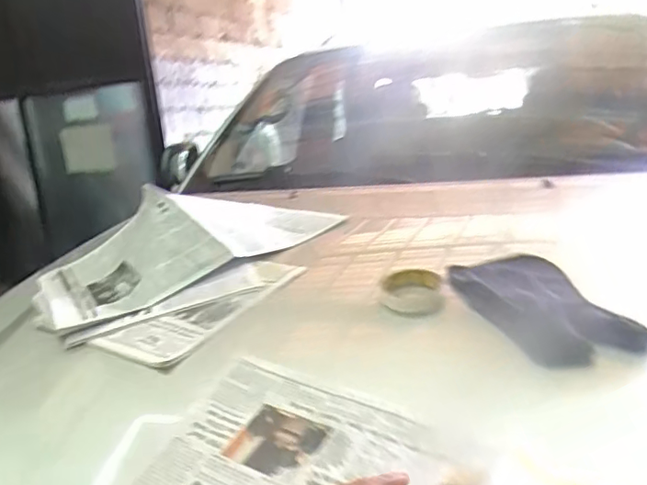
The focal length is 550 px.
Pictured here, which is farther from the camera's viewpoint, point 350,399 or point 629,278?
point 629,278

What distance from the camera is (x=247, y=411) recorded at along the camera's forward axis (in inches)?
21.84

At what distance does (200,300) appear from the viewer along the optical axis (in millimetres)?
776

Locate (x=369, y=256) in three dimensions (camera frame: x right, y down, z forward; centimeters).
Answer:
(14.0, 4.3, 165.4)

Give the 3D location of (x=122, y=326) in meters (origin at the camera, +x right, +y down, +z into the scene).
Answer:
(-0.277, 0.116, 0.753)

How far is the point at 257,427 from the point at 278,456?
44 mm

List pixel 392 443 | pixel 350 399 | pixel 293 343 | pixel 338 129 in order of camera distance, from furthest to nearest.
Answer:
pixel 338 129 > pixel 293 343 > pixel 350 399 > pixel 392 443

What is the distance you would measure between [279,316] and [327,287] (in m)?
0.430

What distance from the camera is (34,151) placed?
2.479m

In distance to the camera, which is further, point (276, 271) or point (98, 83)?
point (98, 83)

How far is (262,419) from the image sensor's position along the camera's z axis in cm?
53.8

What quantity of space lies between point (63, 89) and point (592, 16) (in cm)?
205.0

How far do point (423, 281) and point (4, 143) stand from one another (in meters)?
2.448

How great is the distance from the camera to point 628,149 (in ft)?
6.728

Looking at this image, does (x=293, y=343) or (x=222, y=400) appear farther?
(x=293, y=343)

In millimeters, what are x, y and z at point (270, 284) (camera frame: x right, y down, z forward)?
(-77, 61, 794)

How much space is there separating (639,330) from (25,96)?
251.3cm

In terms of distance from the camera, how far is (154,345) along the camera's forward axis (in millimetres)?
692

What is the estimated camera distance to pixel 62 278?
3.075ft

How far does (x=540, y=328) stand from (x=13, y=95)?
98.03 inches

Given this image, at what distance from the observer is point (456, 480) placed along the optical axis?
1.404 feet

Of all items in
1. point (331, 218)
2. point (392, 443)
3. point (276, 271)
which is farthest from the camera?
point (331, 218)

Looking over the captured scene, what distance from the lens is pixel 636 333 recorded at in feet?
1.825
